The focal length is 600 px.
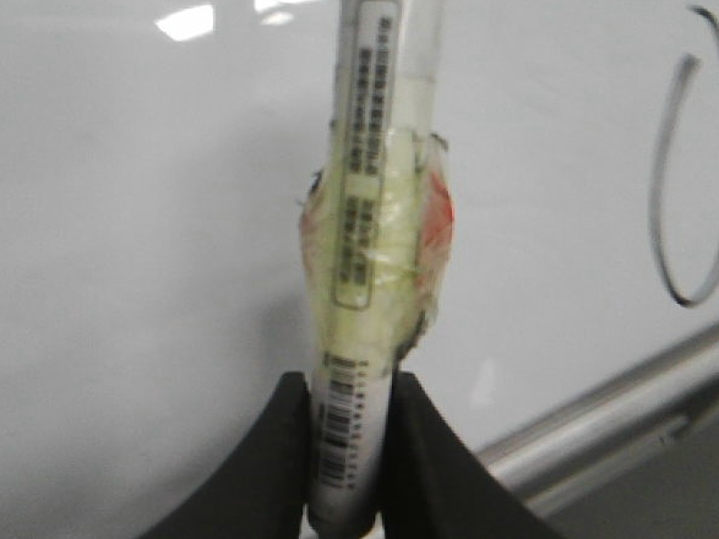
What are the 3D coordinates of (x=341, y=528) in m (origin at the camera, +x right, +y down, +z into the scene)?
(-0.003, 0.042, 0.100)

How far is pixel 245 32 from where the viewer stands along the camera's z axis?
0.14 m

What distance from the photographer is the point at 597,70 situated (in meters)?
0.18

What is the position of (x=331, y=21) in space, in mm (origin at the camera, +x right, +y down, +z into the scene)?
(-7, -62, 149)

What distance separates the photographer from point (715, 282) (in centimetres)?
23.5

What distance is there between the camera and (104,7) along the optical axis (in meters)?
0.13

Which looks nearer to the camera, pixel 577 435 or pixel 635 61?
pixel 635 61

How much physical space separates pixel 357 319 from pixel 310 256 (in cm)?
1.3

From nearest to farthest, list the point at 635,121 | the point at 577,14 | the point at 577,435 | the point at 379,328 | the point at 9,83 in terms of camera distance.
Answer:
1. the point at 379,328
2. the point at 9,83
3. the point at 577,14
4. the point at 635,121
5. the point at 577,435

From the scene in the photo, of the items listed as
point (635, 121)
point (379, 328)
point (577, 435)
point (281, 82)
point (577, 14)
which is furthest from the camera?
point (577, 435)

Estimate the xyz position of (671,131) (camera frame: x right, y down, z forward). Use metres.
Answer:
(0.104, -0.046, 0.203)

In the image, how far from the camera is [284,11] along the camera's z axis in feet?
0.47

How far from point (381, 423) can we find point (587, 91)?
0.445 ft

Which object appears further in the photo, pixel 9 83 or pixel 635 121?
pixel 635 121

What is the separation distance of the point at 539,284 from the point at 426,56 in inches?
5.43

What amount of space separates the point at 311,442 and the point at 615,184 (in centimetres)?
14.9

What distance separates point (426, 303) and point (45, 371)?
0.10 m

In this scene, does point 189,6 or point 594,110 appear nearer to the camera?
point 189,6

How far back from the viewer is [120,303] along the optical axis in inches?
5.91

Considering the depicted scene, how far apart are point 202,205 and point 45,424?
0.07 meters

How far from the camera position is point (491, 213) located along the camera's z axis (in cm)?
18.5

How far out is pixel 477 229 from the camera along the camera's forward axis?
0.18 m

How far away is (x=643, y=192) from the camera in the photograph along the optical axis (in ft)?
0.68
